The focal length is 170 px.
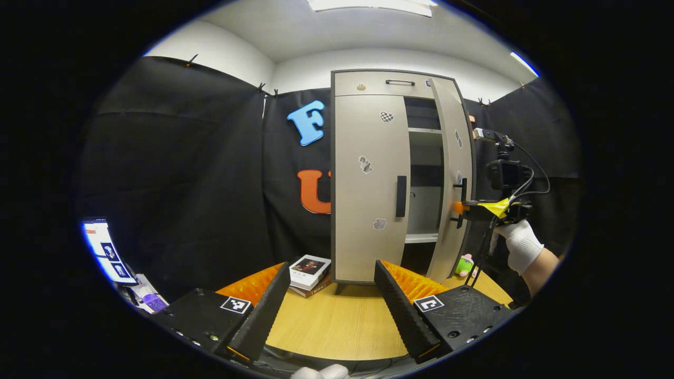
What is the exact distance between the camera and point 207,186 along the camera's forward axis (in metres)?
0.64

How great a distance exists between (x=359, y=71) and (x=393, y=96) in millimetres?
185

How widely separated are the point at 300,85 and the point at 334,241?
1.30 metres

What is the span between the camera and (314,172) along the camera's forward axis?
104.7 cm

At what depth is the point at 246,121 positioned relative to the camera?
0.83 m

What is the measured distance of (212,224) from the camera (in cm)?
66.0

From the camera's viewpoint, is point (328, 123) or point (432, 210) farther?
point (328, 123)

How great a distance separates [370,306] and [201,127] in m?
1.19

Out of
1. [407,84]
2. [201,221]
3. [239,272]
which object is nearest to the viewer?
[407,84]

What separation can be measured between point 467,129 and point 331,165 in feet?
1.75

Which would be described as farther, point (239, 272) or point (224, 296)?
point (239, 272)

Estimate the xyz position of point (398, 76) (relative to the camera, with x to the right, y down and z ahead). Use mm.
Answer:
(244, -505, 467)

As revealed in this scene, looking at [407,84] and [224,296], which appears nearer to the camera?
[224,296]

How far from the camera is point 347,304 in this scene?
1.857ft

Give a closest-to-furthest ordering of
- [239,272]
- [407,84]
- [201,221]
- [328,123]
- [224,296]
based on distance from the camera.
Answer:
[224,296], [407,84], [201,221], [239,272], [328,123]

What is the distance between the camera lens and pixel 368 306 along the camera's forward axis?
54.0 cm

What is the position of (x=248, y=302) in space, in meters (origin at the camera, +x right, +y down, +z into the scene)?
(-0.049, 0.071, 0.065)

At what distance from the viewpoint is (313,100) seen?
3.259 feet

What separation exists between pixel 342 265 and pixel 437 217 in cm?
57.2

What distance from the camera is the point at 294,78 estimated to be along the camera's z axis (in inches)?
44.42

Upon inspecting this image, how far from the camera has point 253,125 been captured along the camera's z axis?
88.6 centimetres

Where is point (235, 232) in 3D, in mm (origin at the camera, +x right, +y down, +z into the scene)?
(-553, 255, 793)

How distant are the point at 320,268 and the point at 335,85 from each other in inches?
36.12
